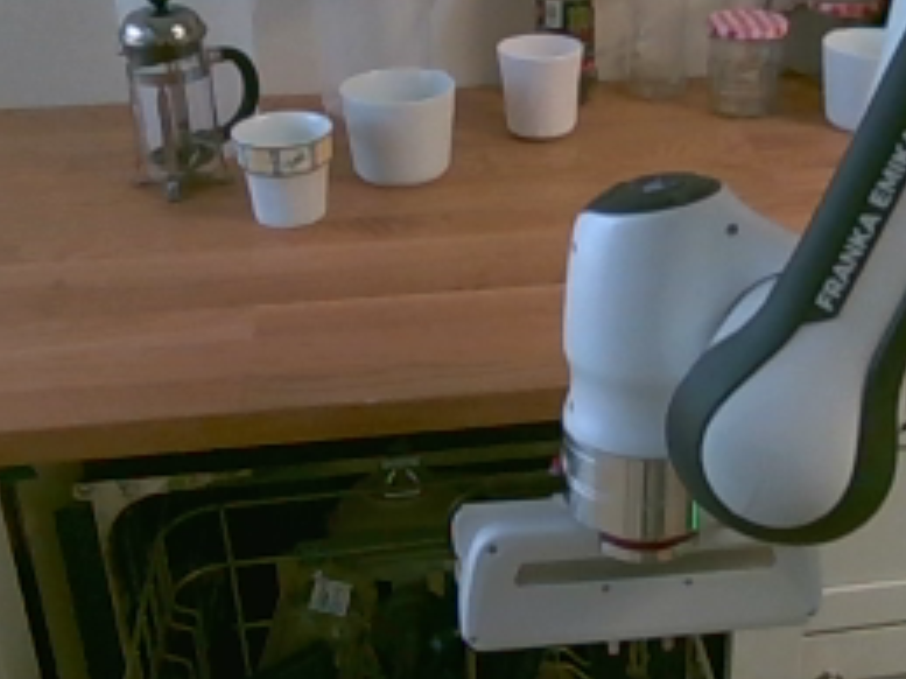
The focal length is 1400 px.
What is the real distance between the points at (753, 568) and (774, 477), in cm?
19.2
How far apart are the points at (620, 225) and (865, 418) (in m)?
0.159
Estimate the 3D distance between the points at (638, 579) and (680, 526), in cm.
5.2
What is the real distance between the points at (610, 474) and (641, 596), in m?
0.090
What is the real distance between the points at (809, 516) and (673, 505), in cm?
13.2
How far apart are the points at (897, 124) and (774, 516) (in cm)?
17.1
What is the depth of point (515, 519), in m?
0.733
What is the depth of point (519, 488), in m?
0.738
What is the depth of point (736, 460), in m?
0.585
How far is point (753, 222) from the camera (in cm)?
68.2
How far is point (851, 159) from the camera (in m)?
0.563
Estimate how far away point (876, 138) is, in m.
0.557
